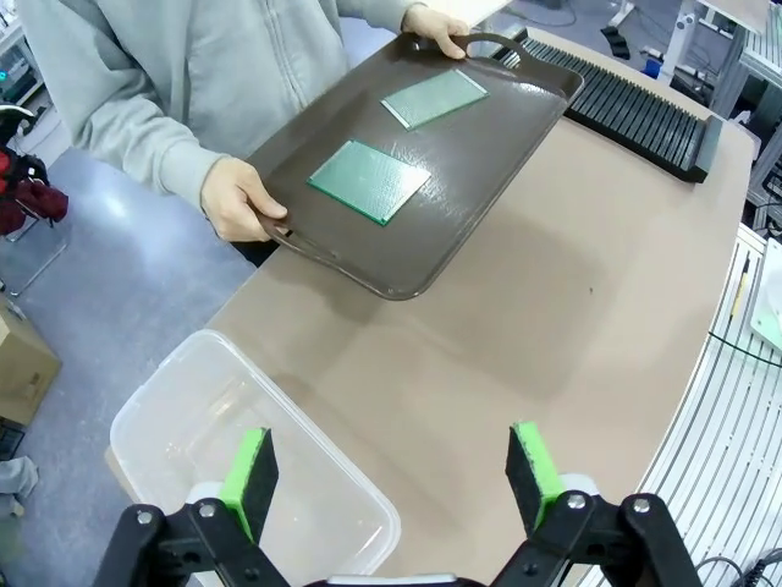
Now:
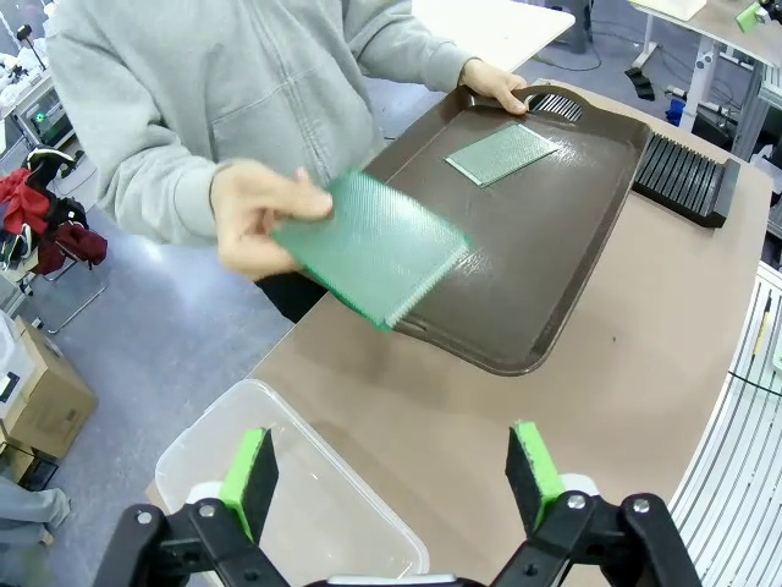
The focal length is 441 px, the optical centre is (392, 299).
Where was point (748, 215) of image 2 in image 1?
[729, 174]
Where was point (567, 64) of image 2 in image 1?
[540, 18]
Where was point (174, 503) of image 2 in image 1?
[130, 467]
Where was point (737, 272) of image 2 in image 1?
[717, 228]
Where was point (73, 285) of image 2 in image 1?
[35, 244]
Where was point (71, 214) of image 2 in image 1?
[31, 171]
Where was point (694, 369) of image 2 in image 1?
[674, 325]
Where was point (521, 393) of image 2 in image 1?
[493, 344]
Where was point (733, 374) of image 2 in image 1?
[711, 334]
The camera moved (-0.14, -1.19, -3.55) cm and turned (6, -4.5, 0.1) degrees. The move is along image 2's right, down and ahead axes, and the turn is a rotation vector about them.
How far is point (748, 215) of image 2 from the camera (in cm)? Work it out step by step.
Same point in image 1: (729, 174)
Lens distortion: too large to triangulate
Estimated depth ≈ 63.0 cm
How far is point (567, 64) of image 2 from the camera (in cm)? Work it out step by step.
Same point in image 1: (540, 18)
Lens distortion: too large to triangulate
Estimated depth ≈ 239.6 cm
